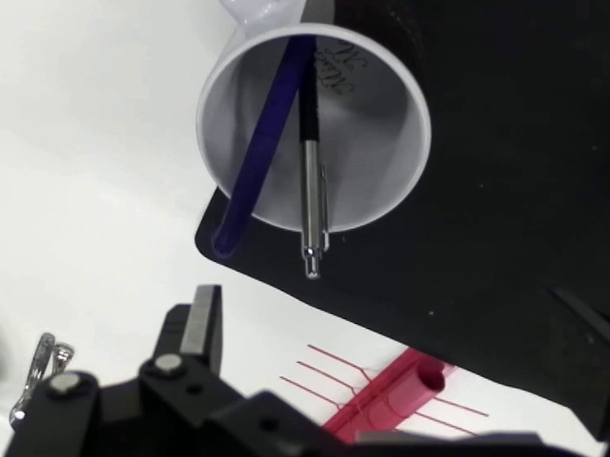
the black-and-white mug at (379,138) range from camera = 10.6 in
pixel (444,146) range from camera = 12.7 in
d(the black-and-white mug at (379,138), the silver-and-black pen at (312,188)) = 2.1 in
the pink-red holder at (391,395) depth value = 17.7 in
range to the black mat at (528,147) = 12.5 in
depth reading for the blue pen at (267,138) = 9.2 in
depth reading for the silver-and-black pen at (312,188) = 9.3 in
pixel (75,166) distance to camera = 14.2 in
